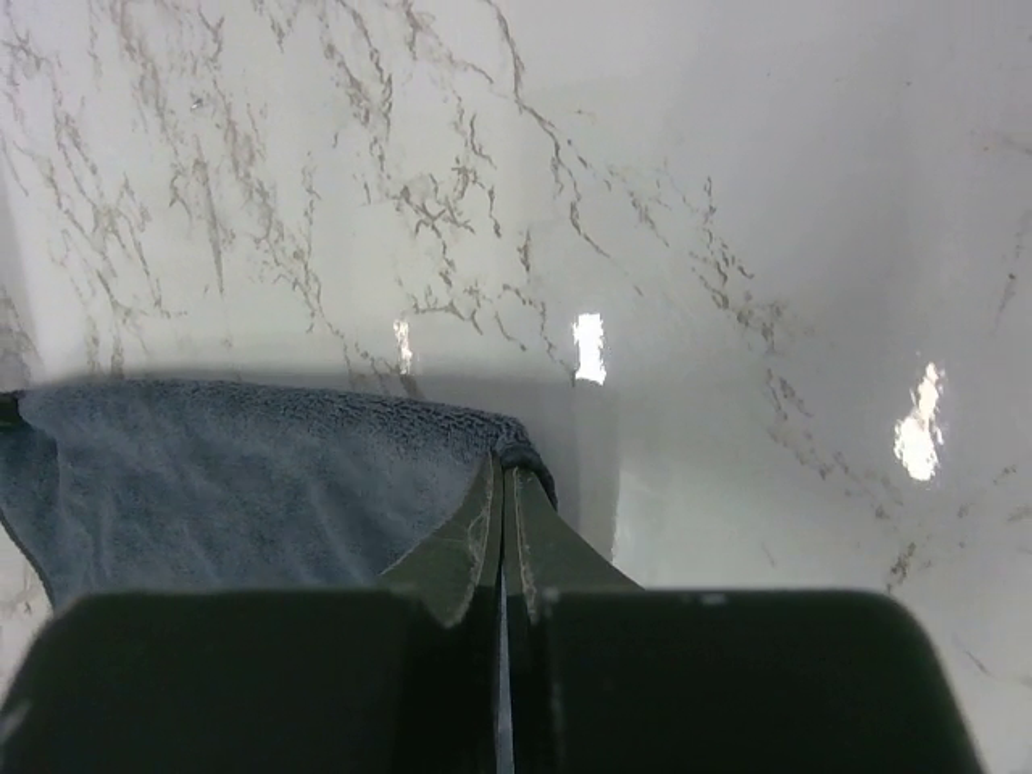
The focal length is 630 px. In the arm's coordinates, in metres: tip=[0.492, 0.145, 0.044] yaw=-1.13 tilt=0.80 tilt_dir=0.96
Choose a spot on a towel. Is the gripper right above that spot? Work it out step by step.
Towel: at (152, 484)
Where the gripper would land: (547, 449)
Offset right in the picture ≈ -0.171 m
Offset up in the picture ≈ -0.035 m
Picture right, in the arm's axes = (cos(yaw), sin(yaw)) = (cos(-1.13), sin(-1.13)) = (0.427, -0.904)
Picture up, in the arm's axes = (-sin(yaw), cos(yaw)) = (0.904, 0.427)
Move = offset right × picture right + offset up × picture up = -0.171 × (0.427, -0.904) + (-0.035) × (0.904, 0.427) = (-0.105, 0.140) m
Target = tip + move = (0.492, 0.145) + (-0.105, 0.140) = (0.387, 0.285) m
Distance to move = √((-0.105)² + 0.140²) = 0.175 m
Lined up (within 0.02 m)? 0.175 ≥ 0.02, so no
